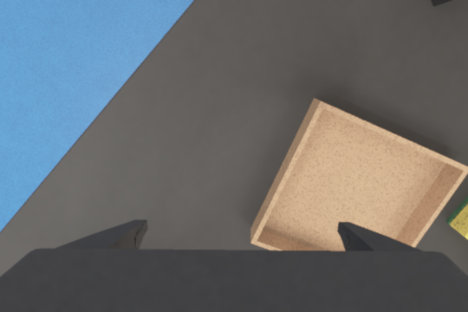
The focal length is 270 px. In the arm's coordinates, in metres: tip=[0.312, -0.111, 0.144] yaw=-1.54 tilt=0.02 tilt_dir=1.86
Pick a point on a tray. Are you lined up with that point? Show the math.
Tray: at (352, 185)
Going straight down, the gripper lands at: (248, 142)
Error right in the image ≈ 0.118 m
Error up in the image ≈ -0.046 m
Image right, in the arm's axes = (cos(yaw), sin(yaw)) = (cos(-1.54), sin(-1.54)) = (0.031, -1.000)
Image up, in the arm's axes = (-sin(yaw), cos(yaw)) = (1.000, 0.031)
Move = error right · image right + error up · image up = 0.118 · (0.031, -1.000) + (-0.046) · (1.000, 0.031) = (-0.042, -0.119) m
Target = tip + move = (0.312, -0.111) + (-0.042, -0.119) = (0.270, -0.230) m
Length of the move = √((-0.042)² + (-0.119)²) = 0.126 m
Lined up (within 0.02 m)? 0.126 ≥ 0.02, so no
